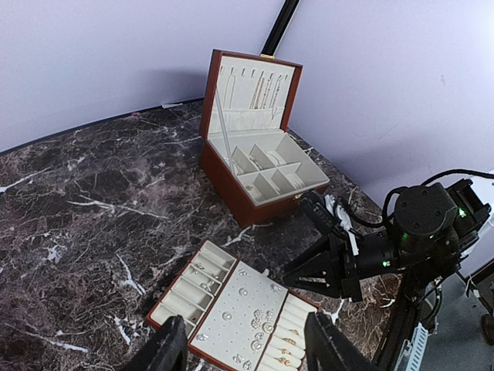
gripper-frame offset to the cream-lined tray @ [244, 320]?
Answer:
0.2 cm right; 20.6 cm down; 16.1 cm forward
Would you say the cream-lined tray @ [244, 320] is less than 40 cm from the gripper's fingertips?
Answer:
yes
